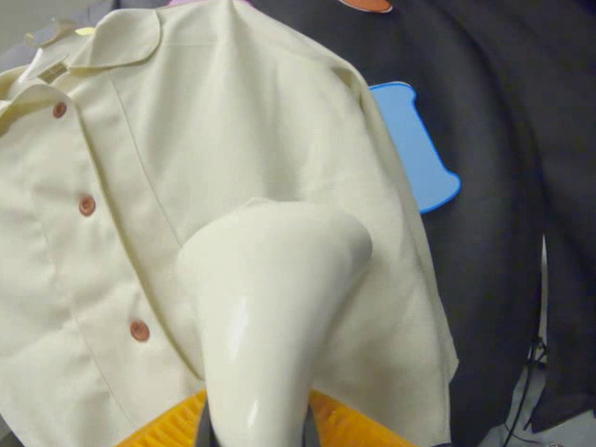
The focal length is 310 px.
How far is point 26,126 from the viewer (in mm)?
165

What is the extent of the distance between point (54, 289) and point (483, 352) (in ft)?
2.509

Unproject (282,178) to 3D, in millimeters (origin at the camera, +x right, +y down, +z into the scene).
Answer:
(-9, -33, 195)

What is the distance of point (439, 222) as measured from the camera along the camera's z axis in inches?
23.07

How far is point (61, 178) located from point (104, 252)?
0.230ft

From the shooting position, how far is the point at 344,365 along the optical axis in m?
0.177

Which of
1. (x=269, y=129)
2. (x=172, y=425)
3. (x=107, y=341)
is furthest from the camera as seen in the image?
(x=269, y=129)

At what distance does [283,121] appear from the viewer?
207 mm

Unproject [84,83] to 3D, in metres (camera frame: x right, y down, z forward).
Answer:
(-0.158, -0.135, 0.177)

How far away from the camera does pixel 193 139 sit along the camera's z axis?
0.626 ft

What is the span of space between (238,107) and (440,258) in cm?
52.5

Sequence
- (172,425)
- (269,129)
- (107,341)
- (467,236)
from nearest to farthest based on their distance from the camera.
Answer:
(172,425), (107,341), (269,129), (467,236)

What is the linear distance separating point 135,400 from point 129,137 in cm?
19.5

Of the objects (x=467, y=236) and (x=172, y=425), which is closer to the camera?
(x=172, y=425)

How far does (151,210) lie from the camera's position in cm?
17.4

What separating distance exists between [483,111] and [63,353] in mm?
827

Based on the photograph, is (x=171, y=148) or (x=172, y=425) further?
(x=171, y=148)

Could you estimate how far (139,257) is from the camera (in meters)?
0.166

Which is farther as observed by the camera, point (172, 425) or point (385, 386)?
point (385, 386)

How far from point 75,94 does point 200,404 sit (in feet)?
0.830

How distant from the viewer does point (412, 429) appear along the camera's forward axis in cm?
17.3

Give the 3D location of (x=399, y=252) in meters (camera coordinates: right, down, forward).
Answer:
(0.067, 0.021, 0.197)

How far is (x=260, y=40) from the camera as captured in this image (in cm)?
21.9
